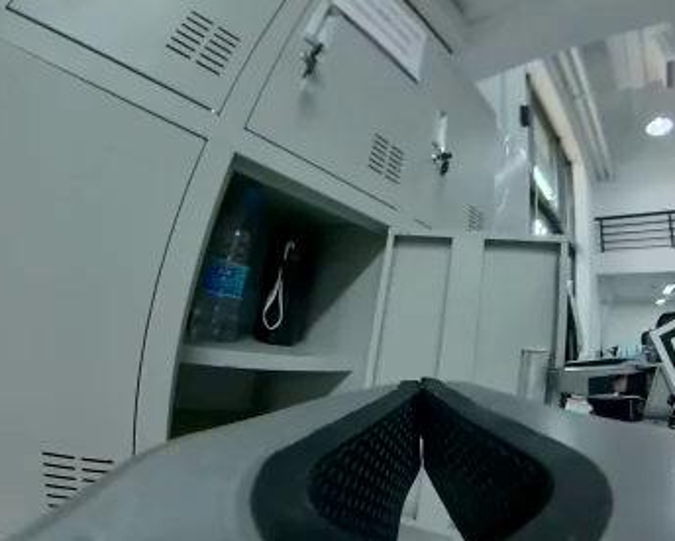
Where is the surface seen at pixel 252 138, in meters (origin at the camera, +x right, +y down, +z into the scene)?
(-0.099, -0.143, 0.312)

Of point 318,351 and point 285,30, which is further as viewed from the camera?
point 318,351

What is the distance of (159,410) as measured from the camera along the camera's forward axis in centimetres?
26.4

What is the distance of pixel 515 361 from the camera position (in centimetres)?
32.5

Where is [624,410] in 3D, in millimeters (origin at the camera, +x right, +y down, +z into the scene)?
(289, 162, 209)

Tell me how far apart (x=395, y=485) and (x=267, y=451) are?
0.046 meters

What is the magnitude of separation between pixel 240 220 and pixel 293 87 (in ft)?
0.664

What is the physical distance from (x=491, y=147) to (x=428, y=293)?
0.516 meters

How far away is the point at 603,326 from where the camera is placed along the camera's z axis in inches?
174.73

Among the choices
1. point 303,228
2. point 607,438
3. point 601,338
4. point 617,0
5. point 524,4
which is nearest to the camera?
point 607,438

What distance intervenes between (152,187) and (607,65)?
5.293 m

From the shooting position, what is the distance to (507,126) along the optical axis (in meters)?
1.782

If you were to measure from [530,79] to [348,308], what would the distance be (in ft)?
14.637

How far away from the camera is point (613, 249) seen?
4135mm

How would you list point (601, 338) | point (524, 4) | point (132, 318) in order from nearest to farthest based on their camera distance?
point (132, 318)
point (524, 4)
point (601, 338)

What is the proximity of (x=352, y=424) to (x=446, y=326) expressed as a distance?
12.64 inches

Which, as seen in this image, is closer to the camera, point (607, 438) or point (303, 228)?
point (607, 438)

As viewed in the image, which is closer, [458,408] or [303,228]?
[458,408]

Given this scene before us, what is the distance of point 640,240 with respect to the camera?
3.740 metres

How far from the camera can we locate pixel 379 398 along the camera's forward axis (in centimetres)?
9.9

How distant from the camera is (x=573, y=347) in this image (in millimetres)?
1713

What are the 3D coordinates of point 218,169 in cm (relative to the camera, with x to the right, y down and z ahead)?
(-12.5, -10.0, 29.4)

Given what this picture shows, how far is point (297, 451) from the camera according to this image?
7.1 centimetres
